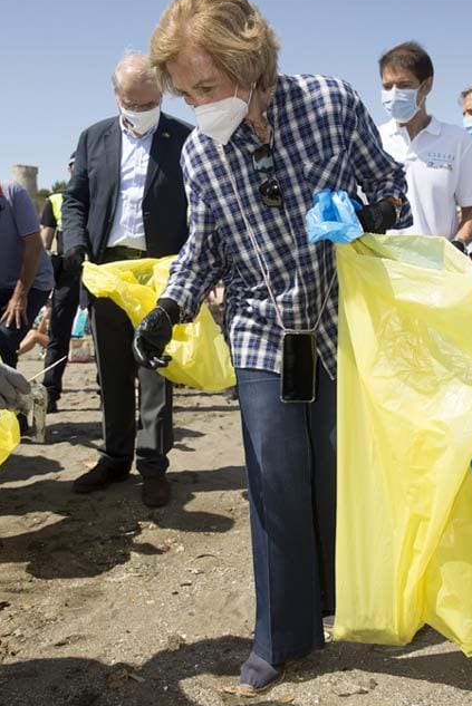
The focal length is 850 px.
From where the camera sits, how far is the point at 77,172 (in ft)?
14.5

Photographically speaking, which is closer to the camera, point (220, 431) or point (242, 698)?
point (242, 698)

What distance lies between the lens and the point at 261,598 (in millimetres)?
2580

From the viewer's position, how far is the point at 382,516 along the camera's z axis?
2365mm

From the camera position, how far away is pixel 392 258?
2.50 m

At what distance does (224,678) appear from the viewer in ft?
8.57

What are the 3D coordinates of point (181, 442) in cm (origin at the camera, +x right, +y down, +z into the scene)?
(-37, 60, 576)

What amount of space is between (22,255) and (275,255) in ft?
10.5

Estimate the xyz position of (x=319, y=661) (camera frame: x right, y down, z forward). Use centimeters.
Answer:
(26, 98, 269)

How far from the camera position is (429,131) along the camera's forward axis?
3705 mm

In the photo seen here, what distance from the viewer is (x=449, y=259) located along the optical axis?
254cm

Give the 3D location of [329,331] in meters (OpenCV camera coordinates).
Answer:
(0.28, -0.06, 2.55)

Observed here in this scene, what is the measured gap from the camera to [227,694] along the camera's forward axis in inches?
99.1

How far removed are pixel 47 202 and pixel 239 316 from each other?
516cm

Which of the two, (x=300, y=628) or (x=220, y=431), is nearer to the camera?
(x=300, y=628)

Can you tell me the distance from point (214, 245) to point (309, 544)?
952 mm

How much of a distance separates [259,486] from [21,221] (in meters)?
3.15

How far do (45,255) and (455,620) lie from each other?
4355 mm

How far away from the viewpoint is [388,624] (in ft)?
7.75

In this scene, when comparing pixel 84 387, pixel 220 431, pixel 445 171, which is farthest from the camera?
pixel 84 387

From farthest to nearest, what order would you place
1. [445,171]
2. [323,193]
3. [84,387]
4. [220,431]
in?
[84,387]
[220,431]
[445,171]
[323,193]

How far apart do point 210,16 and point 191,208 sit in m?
0.56

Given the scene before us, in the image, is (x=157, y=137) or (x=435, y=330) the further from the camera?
(x=157, y=137)
